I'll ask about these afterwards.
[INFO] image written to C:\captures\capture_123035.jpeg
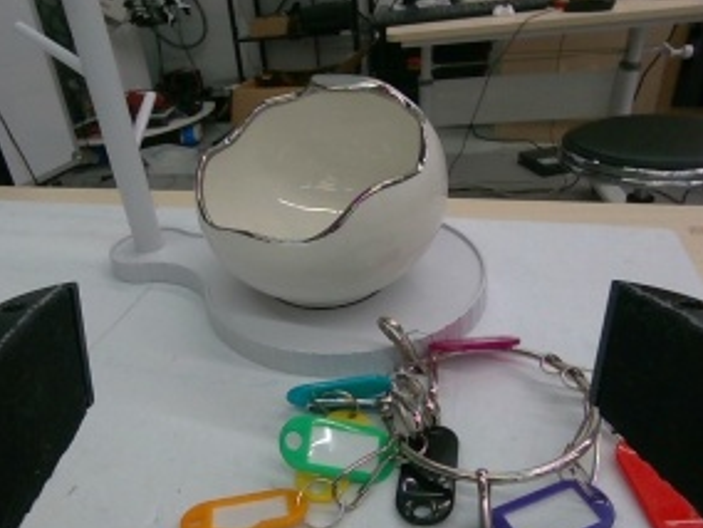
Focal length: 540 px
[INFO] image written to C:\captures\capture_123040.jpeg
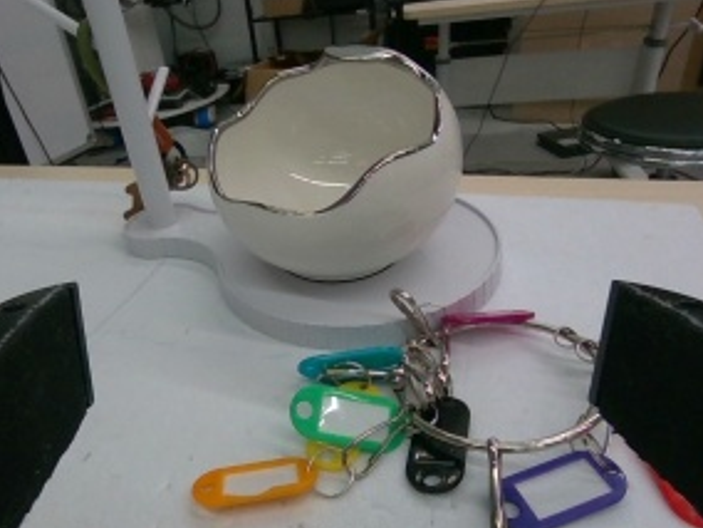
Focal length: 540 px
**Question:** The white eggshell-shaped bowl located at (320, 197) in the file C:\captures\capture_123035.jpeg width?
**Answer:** Approximately 12 centimetres

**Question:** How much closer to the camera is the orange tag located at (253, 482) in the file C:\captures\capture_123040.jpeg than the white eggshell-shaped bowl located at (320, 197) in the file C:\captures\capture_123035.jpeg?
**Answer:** 13 centimetres

